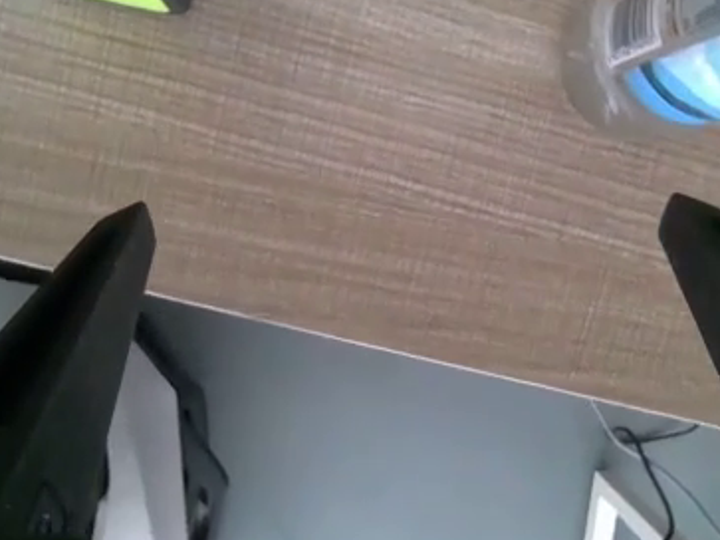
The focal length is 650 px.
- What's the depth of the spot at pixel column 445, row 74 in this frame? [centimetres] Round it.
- Approx. 25 centimetres.
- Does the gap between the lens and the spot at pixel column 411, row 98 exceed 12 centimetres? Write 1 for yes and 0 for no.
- 1
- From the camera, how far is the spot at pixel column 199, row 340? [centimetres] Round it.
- Approx. 103 centimetres.
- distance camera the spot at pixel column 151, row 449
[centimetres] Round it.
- Approx. 78 centimetres.
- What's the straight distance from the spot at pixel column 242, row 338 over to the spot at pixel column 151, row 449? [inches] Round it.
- Approx. 11 inches.
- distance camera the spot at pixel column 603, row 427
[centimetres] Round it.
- Approx. 111 centimetres.
